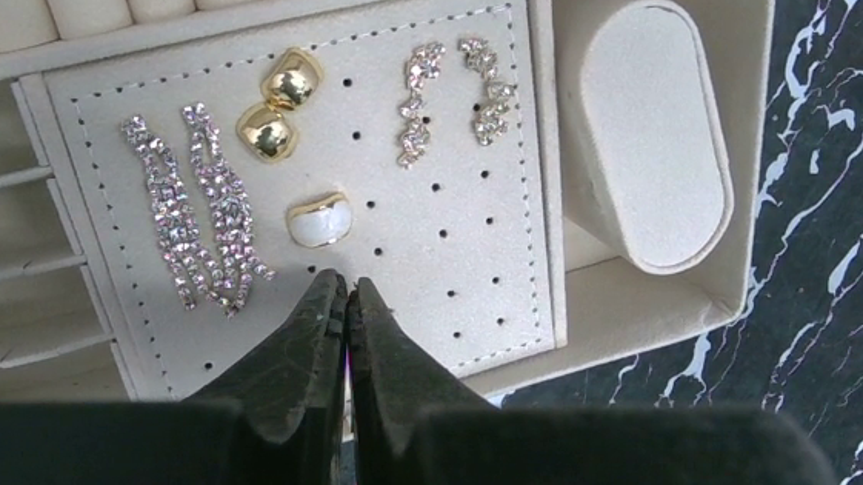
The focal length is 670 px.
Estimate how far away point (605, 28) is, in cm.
14.0
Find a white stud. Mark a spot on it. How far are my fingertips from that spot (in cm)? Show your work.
Where the fingertips would meet: pixel (345, 290), depth ≈ 14.9 cm
White stud: pixel (319, 220), depth ≈ 14.4 cm
Ahead = object depth - fingertip depth = 14.4 - 14.9 = -0.5 cm
Right of the fingertips ≈ -0.6 cm
Down from the fingertips ≈ -1.6 cm
Distance = √(ahead² + right² + down²) = √((-0.5)² + (-0.6)² + (-1.6)²) = 1.8 cm
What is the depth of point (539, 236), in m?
0.166
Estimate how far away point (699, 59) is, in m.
0.148
